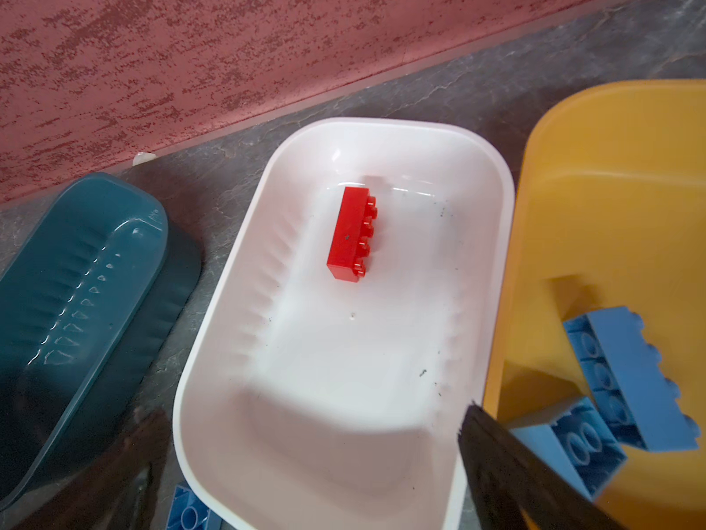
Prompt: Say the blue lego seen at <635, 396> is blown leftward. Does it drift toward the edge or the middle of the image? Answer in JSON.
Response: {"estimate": "the middle"}

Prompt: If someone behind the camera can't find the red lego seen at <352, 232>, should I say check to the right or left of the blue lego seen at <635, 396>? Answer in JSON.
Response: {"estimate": "left"}

